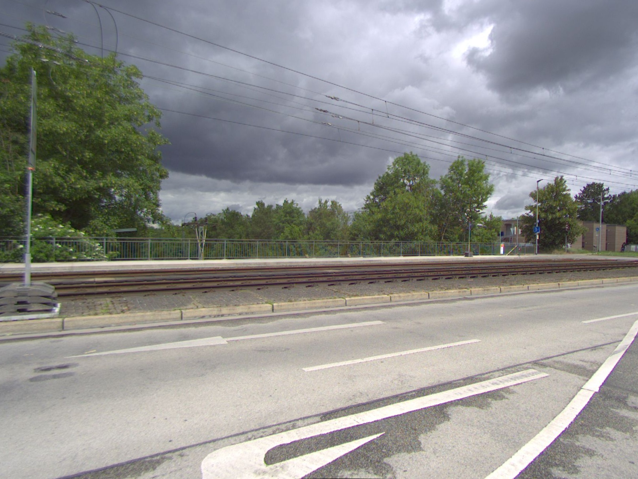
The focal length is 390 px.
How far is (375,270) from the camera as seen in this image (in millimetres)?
15106

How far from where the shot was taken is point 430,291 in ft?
35.1

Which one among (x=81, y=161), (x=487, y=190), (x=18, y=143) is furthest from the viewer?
(x=487, y=190)

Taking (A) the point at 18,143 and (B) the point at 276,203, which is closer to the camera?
(A) the point at 18,143

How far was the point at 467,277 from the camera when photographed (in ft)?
44.9

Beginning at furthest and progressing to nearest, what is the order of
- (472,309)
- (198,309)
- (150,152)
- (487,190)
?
(487,190)
(150,152)
(472,309)
(198,309)

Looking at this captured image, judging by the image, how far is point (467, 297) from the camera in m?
10.2

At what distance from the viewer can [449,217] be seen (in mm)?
41124

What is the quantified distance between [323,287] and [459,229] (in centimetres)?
3250

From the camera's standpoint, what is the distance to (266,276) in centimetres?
1289

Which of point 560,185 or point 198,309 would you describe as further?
point 560,185

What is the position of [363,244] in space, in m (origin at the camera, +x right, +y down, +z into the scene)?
(4.12, 0.42, 35.74)

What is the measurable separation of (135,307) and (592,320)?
8.77 meters

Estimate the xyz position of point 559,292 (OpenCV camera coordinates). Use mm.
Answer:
(7263, 1535, 11387)

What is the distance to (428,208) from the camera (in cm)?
4215

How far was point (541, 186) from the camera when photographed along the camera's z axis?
51.3m

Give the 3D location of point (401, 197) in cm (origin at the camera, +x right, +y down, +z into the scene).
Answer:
(753, -368, 3524)

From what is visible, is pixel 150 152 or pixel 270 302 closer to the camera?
pixel 270 302

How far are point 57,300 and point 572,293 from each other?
509 inches

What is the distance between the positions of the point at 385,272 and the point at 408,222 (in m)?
19.9

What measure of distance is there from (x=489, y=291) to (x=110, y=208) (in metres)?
21.3

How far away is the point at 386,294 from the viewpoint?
9.94 meters

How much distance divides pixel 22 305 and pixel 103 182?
18.3 m
